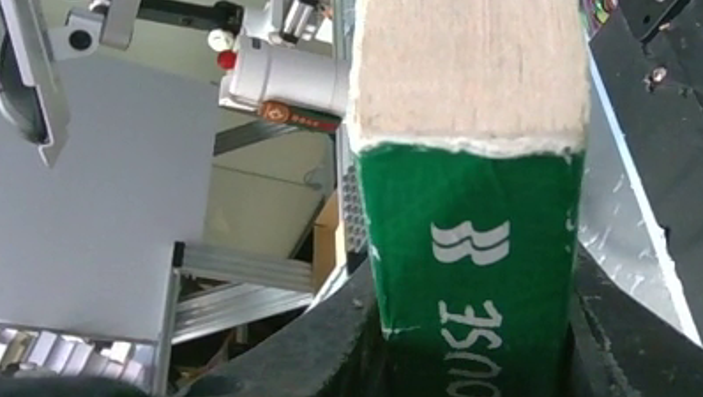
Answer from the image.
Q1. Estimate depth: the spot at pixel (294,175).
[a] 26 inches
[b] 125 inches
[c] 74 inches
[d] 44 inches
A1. b

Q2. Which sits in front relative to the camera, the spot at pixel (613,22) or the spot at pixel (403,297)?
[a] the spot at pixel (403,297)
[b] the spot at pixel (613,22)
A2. a

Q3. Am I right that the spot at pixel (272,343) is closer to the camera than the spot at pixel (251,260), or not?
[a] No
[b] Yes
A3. b

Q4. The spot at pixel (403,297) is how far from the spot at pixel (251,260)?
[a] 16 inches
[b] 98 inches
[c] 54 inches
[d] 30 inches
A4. b

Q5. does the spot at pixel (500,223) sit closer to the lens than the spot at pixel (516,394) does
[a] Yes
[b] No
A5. a

